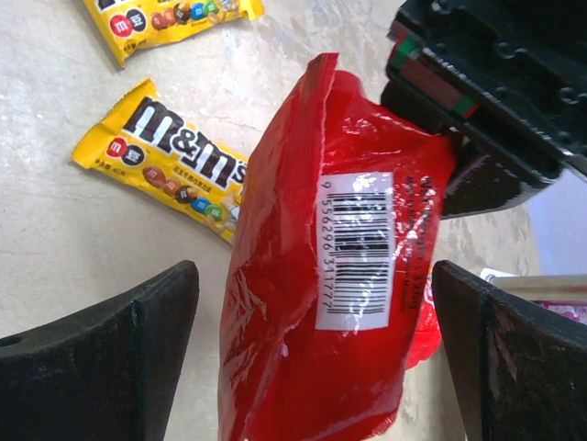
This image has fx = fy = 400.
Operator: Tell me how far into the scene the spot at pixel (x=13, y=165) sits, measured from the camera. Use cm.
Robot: 22.0
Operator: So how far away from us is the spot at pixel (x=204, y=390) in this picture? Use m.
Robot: 0.260
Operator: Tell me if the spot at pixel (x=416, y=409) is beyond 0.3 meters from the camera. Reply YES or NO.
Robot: YES
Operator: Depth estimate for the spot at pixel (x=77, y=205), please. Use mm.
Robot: 235
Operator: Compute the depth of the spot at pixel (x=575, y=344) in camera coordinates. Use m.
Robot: 0.067
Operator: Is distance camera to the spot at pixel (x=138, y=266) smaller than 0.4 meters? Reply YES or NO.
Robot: YES
